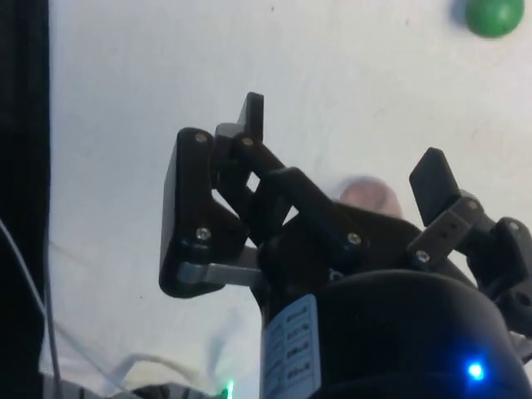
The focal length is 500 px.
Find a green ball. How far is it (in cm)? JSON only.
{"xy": [493, 14], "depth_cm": 39.5}
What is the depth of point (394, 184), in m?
0.53
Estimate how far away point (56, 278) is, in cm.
64.4
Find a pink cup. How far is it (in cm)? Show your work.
Position in the image: (365, 195)
Edges: (346, 187), (397, 200)
Apparent size = √((397 − 346)² + (200 − 187)²) = 53 px
Actual size ≈ 5.7 cm
Distance = focal length × actual size ÷ apparent size = 500 × 5.7 ÷ 53 = 53.8 cm
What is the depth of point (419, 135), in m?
0.49
